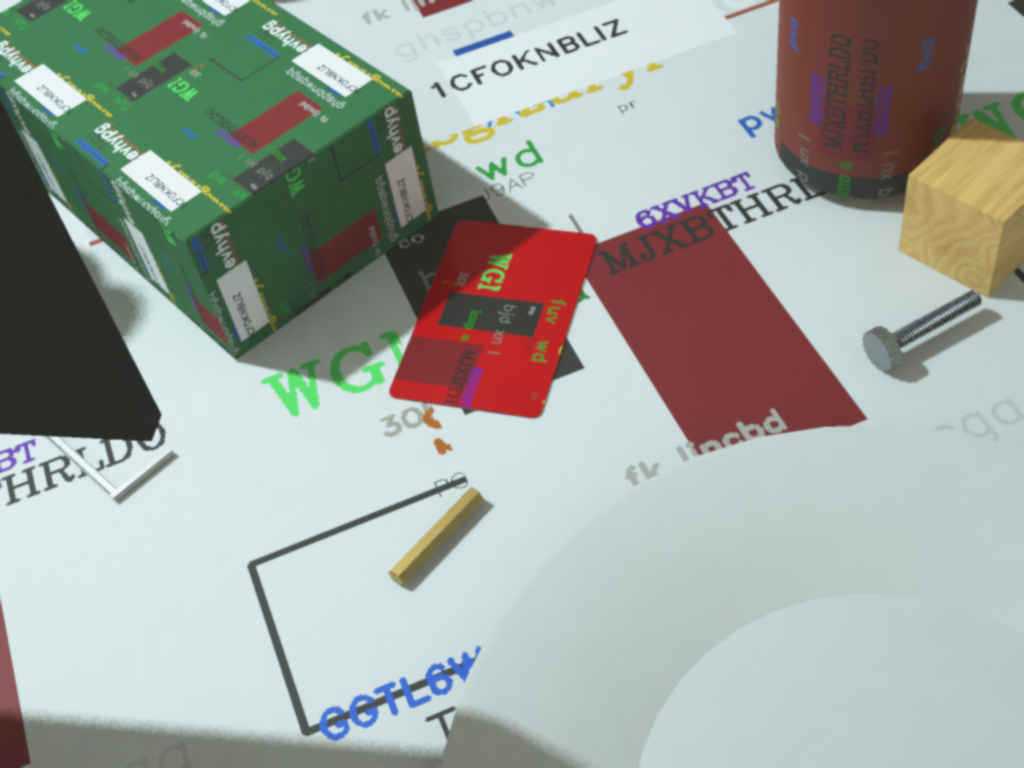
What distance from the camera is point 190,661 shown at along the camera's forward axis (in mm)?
417

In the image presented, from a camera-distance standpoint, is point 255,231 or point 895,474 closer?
point 895,474

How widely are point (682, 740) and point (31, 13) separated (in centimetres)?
36.8

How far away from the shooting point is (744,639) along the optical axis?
39.6cm

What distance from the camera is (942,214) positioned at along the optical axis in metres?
0.46

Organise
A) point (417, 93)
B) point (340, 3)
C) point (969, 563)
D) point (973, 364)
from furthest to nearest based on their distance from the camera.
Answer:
1. point (340, 3)
2. point (417, 93)
3. point (973, 364)
4. point (969, 563)

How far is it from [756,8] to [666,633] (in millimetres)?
300

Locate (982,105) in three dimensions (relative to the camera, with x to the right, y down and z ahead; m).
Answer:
(0.179, -0.106, 0.529)

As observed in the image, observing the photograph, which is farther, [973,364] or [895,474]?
[973,364]

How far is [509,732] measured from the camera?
37.5 cm

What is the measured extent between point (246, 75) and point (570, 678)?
0.809 feet

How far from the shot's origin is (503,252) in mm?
509

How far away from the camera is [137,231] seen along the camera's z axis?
0.49 meters

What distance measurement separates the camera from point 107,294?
20.49 inches

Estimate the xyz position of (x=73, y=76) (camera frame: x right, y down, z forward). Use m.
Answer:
(-0.160, -0.112, 0.507)

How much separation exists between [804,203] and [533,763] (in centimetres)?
23.8

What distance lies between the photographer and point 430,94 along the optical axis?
57.2 cm

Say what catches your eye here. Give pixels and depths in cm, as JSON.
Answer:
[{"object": "box", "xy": [217, 149], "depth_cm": 47.1}, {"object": "card", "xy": [495, 319], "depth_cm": 48.8}]
